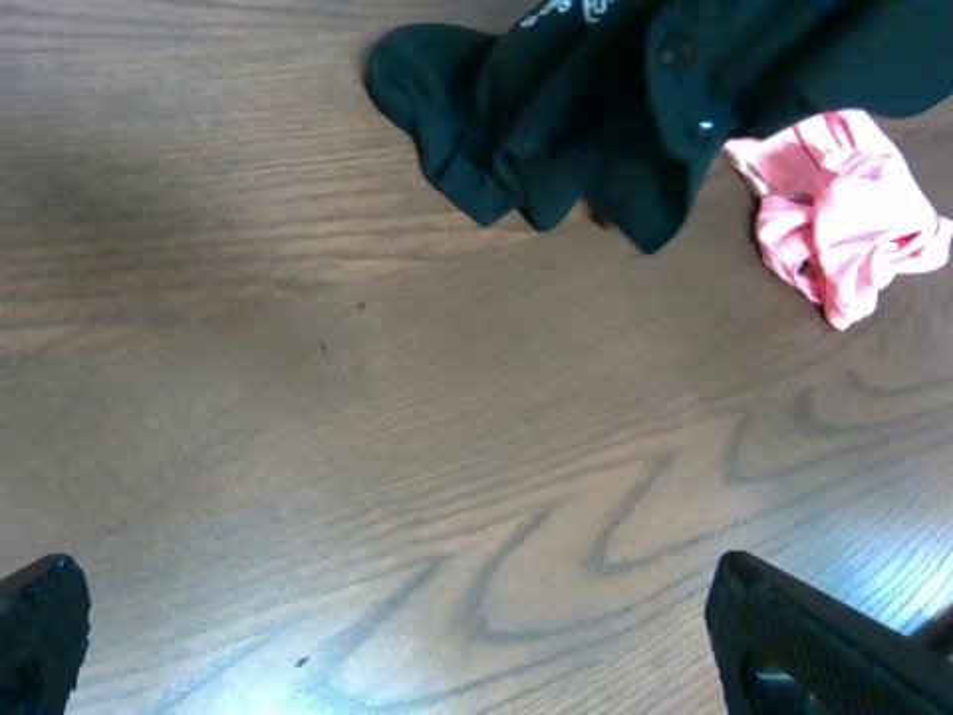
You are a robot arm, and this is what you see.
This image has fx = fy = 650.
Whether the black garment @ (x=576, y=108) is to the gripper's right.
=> yes
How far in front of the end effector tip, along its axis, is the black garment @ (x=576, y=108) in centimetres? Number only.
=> 37.7
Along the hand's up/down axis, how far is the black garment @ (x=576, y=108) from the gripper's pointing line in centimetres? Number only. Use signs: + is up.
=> +3.5
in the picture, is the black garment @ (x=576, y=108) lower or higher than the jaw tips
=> higher
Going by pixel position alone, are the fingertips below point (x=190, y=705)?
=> no
